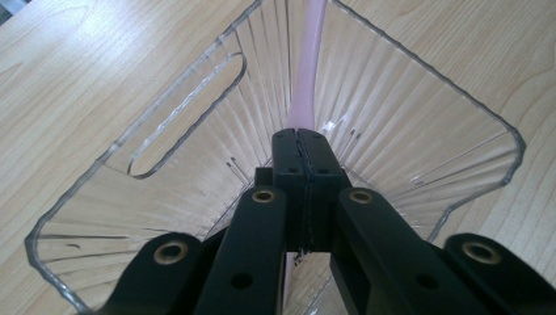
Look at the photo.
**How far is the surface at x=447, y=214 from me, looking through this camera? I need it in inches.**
7.0

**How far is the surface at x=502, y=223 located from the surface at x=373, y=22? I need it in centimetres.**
16.6

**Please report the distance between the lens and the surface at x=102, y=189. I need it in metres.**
0.194

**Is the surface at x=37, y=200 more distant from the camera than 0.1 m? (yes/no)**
yes

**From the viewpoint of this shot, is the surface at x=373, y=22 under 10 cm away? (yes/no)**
no

